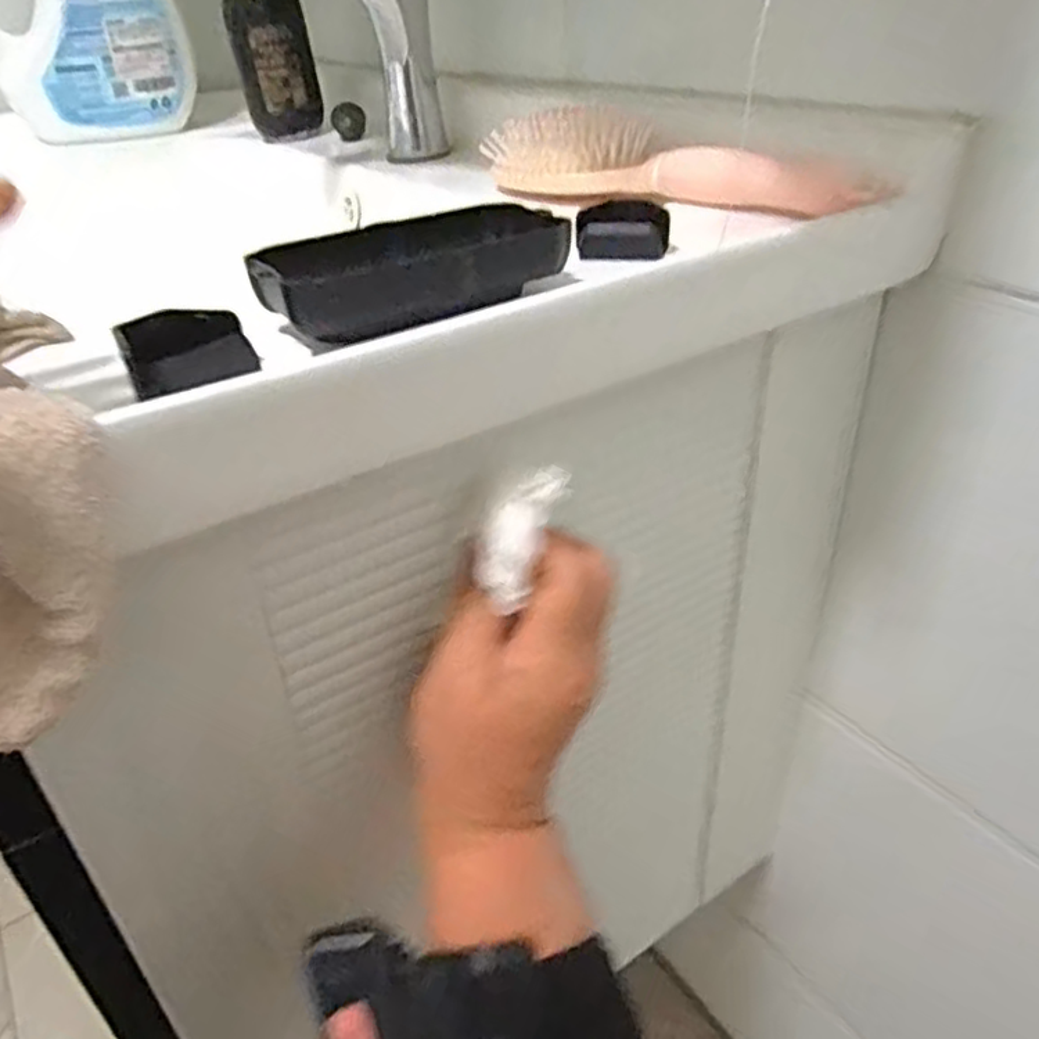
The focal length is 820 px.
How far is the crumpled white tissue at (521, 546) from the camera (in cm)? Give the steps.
Edge pixels: (557, 465), (499, 612)
Physical size across the line of sight ≈ 5.8 cm
Apparent size = √((557 - 499)² + (612 - 465)²) = 158 px
Depth = focal length · physical size / apparent size = 820 · 5.8 / 158 = 30.1 cm
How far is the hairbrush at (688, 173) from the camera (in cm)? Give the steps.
Edge pixels: (481, 152), (885, 181)
Physical size across the line of sight ≈ 21.1 cm
Apparent size = √((885 - 481)² + (181 - 152)²) = 405 px
Depth = focal length · physical size / apparent size = 820 · 21.1 / 405 = 42.7 cm
